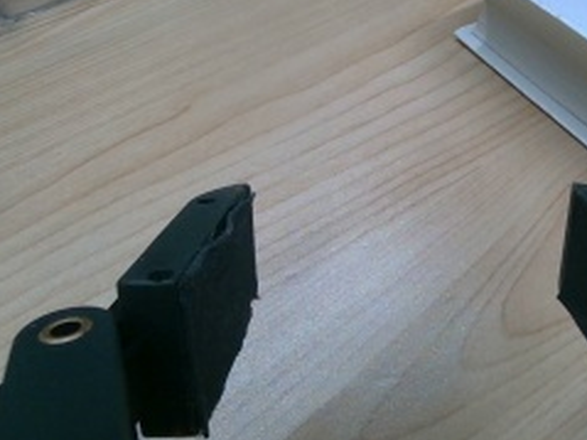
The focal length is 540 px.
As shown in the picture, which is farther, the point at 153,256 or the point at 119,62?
the point at 119,62

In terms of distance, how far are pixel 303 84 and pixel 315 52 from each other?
0.063 ft

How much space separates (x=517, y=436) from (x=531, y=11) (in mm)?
125

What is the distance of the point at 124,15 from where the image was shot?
0.236 meters

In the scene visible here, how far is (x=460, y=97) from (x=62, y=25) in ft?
0.560

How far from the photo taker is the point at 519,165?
0.536 feet

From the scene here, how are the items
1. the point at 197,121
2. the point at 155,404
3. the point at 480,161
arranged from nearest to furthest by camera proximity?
the point at 155,404
the point at 480,161
the point at 197,121

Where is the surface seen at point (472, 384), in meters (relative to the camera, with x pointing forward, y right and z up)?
(0.127, 0.044, -0.040)

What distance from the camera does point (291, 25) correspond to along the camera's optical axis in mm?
220

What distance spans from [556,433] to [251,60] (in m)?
0.163

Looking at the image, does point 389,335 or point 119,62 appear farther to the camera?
point 119,62

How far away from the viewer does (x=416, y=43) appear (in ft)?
0.673

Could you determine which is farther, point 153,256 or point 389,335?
point 389,335

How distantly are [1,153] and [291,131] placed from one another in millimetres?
99

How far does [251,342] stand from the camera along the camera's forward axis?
14.2 centimetres

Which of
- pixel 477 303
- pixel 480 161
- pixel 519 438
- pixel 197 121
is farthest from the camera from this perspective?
pixel 197 121

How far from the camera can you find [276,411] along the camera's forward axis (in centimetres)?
13.1

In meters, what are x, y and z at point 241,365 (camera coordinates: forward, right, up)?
(0.139, -0.012, -0.036)

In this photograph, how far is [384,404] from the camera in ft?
0.420

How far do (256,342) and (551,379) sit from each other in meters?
0.074

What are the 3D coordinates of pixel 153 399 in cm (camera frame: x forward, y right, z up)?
(7.6, -1.8, -2.4)

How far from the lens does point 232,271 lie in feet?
0.291

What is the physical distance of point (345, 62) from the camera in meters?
0.202
